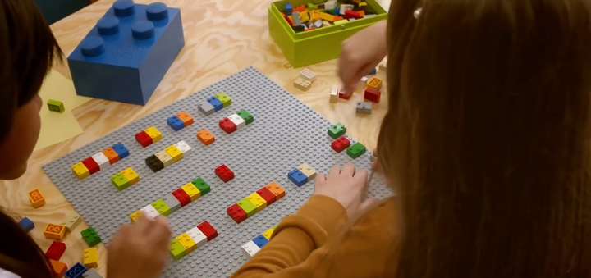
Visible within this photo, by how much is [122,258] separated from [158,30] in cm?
54

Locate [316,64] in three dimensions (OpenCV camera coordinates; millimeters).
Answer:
(45, -159, 1221)

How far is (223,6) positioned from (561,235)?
1.06 m

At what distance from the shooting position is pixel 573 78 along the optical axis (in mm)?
425

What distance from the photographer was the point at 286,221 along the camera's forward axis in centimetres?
82

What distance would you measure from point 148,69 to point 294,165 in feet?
1.17

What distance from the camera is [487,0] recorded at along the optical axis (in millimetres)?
401

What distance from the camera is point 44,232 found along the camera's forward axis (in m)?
0.87

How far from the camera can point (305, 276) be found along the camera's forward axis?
2.16 ft

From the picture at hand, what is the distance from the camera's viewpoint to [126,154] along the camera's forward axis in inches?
39.9

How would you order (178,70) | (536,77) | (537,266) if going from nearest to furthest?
(536,77) < (537,266) < (178,70)

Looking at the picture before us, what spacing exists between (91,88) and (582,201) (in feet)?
3.01

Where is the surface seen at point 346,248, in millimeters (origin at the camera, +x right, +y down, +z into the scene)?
(57, 122, 636)

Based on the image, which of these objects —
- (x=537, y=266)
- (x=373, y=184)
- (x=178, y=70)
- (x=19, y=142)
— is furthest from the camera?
(x=178, y=70)

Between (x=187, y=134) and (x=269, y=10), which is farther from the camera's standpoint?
(x=269, y=10)

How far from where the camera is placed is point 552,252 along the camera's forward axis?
1.61ft

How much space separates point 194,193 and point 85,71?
1.19 ft

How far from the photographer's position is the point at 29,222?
0.89 m

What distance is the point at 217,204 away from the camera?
927mm

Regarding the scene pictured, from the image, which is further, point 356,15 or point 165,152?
point 356,15

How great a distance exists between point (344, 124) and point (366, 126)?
42 mm

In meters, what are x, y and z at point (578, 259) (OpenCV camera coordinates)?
(0.25, 0.10, 0.50)

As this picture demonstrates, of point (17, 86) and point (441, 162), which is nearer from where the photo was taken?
point (441, 162)
